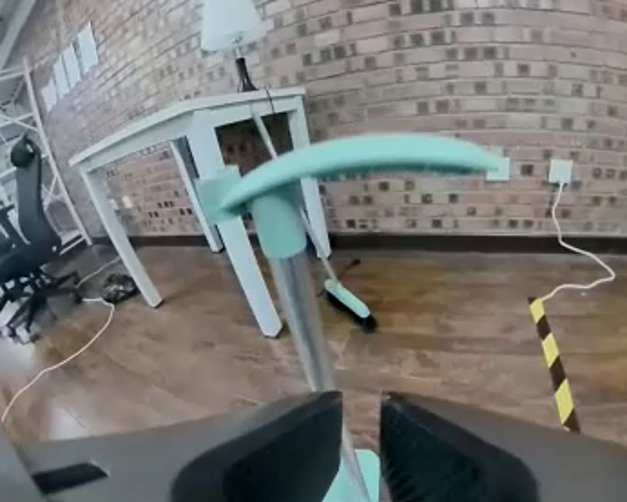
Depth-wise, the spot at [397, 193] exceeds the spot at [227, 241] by 30.4 centimeters.
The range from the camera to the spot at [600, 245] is 76.0 centimeters.
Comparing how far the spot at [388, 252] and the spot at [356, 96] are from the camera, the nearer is the spot at [356, 96].
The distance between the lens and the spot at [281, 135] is 114.3 centimeters.
